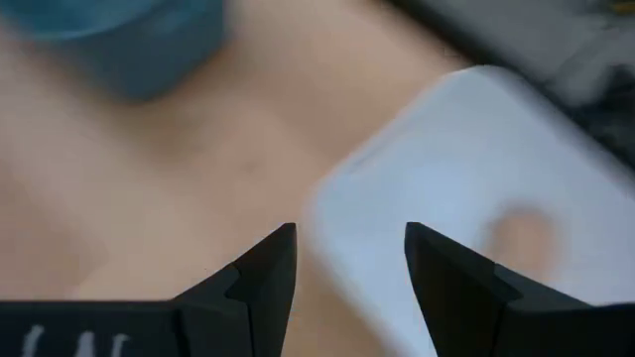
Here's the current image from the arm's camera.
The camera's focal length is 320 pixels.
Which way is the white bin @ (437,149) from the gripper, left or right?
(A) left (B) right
(B)
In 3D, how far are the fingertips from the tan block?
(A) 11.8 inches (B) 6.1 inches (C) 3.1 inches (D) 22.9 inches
(B)
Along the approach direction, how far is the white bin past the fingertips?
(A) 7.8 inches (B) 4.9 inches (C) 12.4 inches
(B)
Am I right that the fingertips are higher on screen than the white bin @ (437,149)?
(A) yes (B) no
(B)
